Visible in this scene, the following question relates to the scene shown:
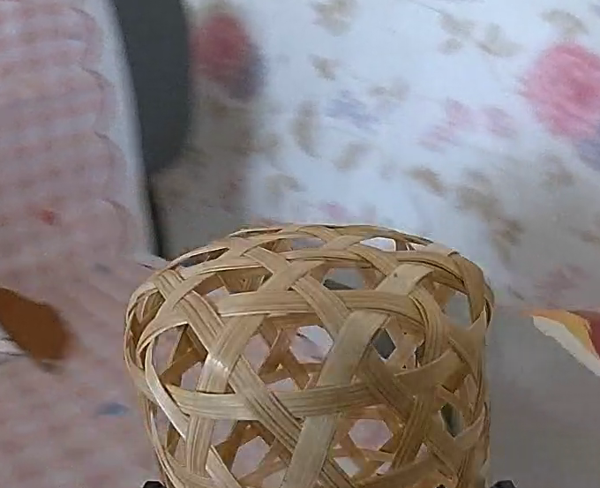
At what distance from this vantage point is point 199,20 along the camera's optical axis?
31.18 inches

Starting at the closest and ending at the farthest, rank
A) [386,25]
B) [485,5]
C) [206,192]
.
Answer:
[485,5]
[386,25]
[206,192]

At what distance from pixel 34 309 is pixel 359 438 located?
420mm

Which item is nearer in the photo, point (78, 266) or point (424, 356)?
point (424, 356)

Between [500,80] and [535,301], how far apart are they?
0.854 feet

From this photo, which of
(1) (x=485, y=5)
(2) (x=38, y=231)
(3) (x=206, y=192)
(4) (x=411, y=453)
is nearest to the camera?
(4) (x=411, y=453)

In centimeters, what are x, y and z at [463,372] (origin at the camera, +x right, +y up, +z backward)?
(2.9, -2.2, -9.0)

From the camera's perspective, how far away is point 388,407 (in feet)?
0.28

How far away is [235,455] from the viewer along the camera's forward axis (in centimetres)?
8.7

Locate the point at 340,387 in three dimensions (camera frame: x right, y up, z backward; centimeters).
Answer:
(0.6, -2.2, -8.2)

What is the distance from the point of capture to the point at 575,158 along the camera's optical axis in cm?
53.8

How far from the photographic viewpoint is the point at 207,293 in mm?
104

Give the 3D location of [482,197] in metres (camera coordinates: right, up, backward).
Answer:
(0.211, 0.060, -0.613)

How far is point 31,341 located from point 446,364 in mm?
381

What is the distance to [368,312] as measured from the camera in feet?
0.28

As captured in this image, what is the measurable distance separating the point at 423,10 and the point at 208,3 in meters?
0.34

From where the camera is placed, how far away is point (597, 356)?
16.6 centimetres

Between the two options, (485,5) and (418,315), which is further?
(485,5)

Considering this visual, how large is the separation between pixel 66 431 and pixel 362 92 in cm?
53.5

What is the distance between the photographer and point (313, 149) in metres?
0.73

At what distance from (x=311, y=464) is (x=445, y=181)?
1.938 ft

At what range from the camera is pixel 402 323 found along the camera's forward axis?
0.288ft

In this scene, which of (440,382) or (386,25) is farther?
(386,25)
